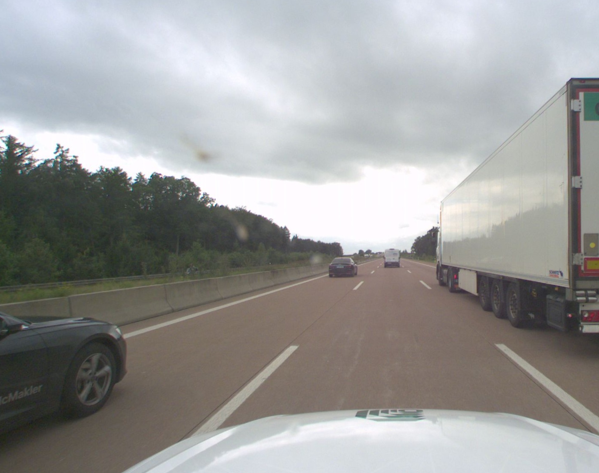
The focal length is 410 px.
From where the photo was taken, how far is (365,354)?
6238 mm

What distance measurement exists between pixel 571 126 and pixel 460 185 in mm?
8278

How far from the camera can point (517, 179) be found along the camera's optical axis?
7.33m

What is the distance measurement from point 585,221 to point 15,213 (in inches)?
3836

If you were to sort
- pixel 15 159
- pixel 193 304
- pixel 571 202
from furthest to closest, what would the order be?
pixel 15 159, pixel 193 304, pixel 571 202

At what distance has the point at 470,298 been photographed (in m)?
13.5

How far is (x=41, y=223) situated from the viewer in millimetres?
78825

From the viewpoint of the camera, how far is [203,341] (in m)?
8.07

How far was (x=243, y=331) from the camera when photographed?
8.89m

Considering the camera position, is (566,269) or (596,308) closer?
(596,308)

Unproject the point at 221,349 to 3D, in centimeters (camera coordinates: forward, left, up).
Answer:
(727, 125, -189)

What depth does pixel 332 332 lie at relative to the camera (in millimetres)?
8294

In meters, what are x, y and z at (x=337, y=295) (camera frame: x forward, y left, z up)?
(16.33, -1.55, -2.31)

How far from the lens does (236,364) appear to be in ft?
20.2

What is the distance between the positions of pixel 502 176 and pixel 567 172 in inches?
135

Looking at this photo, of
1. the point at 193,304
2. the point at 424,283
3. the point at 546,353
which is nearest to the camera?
the point at 546,353

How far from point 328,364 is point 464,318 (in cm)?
492

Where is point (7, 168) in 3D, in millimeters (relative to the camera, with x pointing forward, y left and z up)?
(86313, 50566, 11679)

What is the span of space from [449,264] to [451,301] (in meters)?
3.28

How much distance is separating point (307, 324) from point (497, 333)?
165 inches

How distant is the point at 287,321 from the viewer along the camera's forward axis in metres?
9.97

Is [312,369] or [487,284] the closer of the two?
[312,369]

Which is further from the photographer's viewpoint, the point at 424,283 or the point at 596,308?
the point at 424,283
